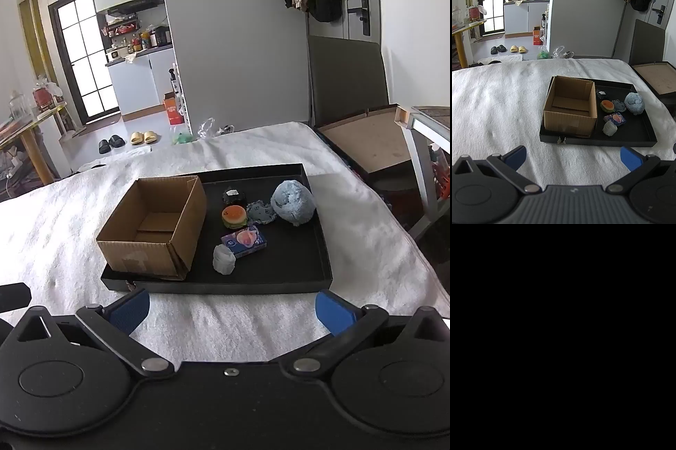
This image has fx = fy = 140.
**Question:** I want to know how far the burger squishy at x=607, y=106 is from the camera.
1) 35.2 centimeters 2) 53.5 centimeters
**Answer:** 2)

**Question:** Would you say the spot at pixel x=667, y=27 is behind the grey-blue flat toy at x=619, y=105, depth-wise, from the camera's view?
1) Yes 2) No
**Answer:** 1)

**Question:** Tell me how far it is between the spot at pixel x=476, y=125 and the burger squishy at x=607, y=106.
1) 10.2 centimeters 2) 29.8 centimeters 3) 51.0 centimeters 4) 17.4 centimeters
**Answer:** 3)

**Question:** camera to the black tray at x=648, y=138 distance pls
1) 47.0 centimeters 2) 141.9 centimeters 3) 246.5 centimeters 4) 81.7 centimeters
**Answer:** 1)

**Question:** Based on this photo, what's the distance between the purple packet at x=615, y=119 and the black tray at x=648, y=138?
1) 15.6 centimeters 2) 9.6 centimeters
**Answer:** 1)

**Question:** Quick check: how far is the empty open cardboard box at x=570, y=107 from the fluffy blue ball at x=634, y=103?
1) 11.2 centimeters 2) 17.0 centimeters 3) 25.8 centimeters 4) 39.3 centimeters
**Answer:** 3)

